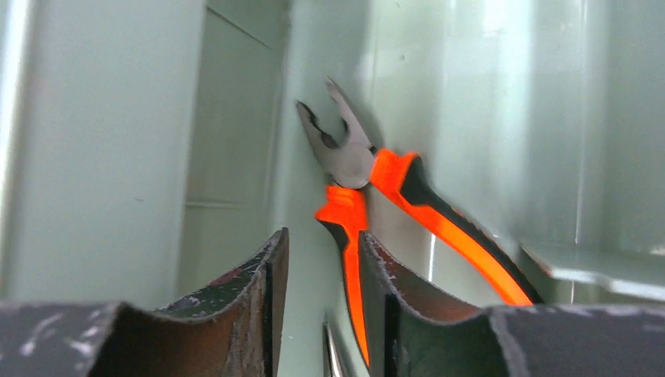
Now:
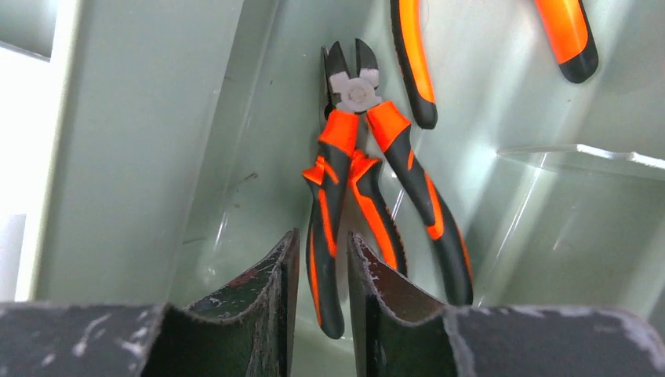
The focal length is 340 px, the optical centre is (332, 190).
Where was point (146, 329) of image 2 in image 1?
on the gripper
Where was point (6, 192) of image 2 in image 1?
out of view
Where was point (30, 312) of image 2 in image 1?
on the gripper
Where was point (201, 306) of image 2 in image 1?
on the gripper
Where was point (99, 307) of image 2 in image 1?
on the gripper
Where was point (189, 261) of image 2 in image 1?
out of view
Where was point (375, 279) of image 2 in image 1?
on the gripper
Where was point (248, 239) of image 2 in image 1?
out of view
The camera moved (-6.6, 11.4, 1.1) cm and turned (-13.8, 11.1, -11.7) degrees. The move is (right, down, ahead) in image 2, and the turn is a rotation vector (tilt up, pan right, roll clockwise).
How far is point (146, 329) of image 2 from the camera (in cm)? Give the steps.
Same point in image 1: it moves with the camera, so can't triangulate
Estimated depth ≈ 3.3 cm
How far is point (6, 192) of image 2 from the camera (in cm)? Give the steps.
Same point in image 1: out of view, so can't triangulate
Estimated depth ≈ 6.4 cm
